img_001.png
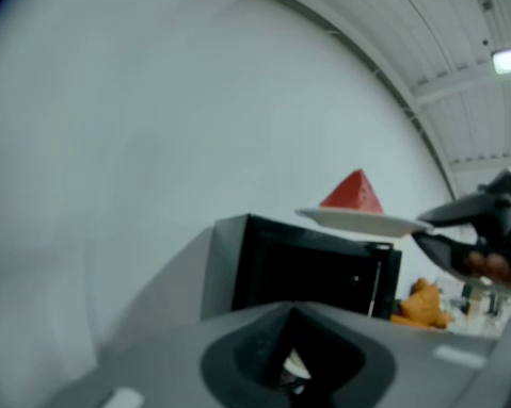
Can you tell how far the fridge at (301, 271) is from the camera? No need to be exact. 493mm
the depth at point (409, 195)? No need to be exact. 1084mm
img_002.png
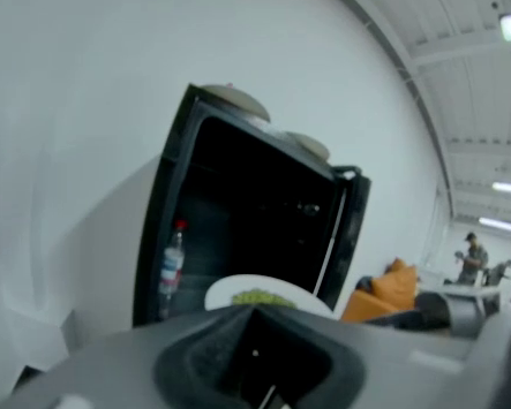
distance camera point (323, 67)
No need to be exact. 798mm
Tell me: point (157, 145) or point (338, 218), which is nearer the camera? point (338, 218)
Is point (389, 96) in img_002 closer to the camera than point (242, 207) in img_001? no
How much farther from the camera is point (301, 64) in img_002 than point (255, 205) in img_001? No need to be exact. 126mm
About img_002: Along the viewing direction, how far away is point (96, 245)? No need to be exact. 432mm
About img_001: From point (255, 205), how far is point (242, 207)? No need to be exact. 49mm
